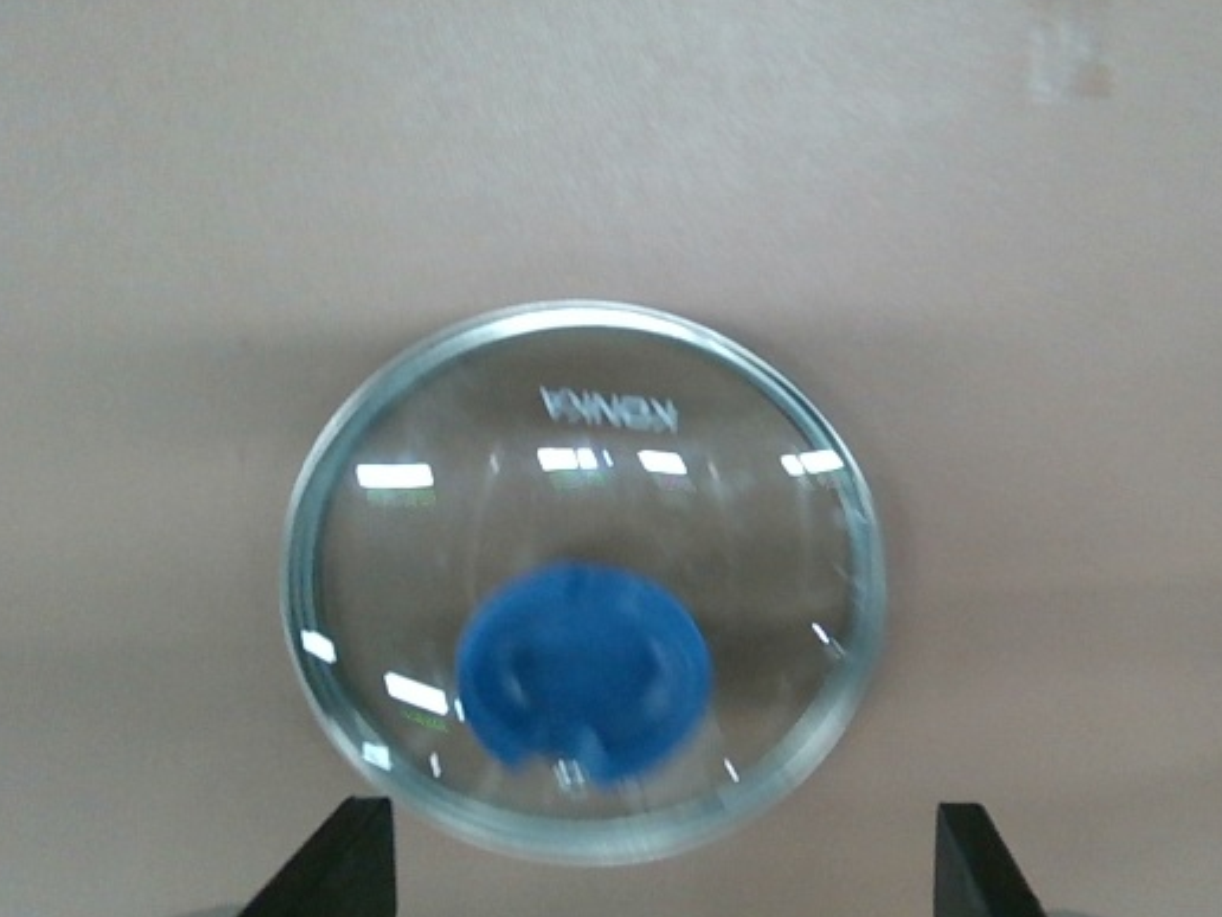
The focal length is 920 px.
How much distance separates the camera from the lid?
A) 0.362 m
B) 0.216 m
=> B) 0.216 m
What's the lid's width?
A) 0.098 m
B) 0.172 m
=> B) 0.172 m
